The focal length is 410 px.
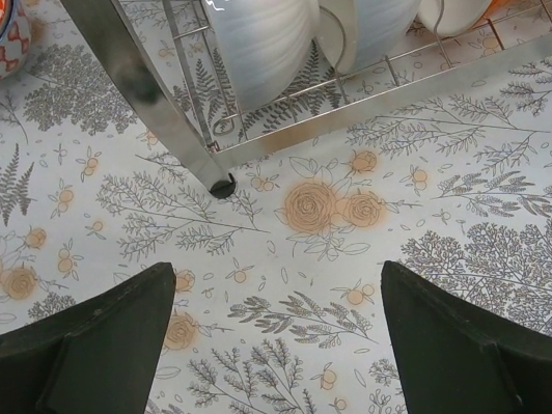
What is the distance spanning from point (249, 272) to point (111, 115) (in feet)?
0.631

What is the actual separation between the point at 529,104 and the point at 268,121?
0.208 m

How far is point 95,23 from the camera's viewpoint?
0.568 feet

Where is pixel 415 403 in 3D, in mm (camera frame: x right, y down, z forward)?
(39, 54, 110)

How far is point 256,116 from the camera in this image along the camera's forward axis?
34.9 centimetres

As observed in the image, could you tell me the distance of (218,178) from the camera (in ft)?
1.026

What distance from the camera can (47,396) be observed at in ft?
0.225

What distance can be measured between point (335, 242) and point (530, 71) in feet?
0.684

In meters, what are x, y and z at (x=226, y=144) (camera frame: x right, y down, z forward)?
(-0.042, -0.052, 0.346)

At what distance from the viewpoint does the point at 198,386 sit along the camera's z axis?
30.0 centimetres

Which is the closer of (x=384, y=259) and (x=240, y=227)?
(x=384, y=259)

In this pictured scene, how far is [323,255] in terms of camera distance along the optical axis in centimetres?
31.1

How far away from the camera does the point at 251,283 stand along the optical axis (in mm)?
314

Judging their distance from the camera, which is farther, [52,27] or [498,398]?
[52,27]

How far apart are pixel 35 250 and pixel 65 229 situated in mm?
31

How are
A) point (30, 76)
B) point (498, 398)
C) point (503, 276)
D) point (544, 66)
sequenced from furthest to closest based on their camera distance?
point (30, 76), point (544, 66), point (503, 276), point (498, 398)

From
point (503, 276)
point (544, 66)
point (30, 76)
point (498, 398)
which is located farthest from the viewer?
point (30, 76)

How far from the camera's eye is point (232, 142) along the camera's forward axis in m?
0.346

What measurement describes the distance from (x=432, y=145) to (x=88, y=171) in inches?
11.45

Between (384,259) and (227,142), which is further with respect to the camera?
(227,142)

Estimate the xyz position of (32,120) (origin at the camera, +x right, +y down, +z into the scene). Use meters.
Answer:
(-0.227, -0.080, 0.382)

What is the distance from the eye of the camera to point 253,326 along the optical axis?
12.03 inches

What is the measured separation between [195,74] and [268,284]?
199mm
